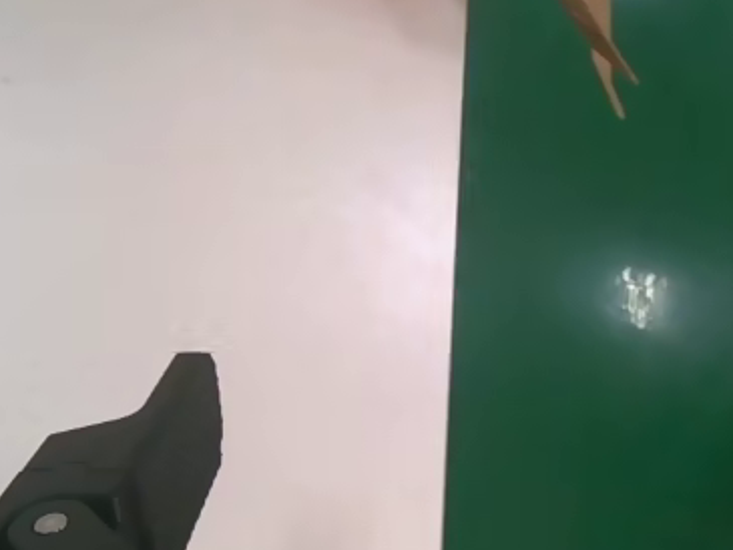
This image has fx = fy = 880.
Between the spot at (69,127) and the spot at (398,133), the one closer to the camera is the spot at (69,127).
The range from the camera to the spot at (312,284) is 33.5 centimeters.
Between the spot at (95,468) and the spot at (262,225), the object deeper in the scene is the spot at (262,225).
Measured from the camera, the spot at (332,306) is 33.8 centimeters away.
